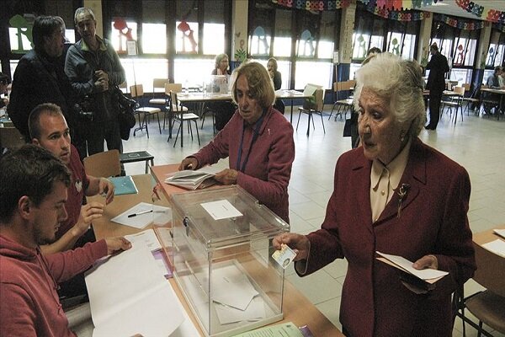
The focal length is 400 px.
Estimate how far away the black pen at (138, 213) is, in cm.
232.4
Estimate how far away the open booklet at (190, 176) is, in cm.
187.4
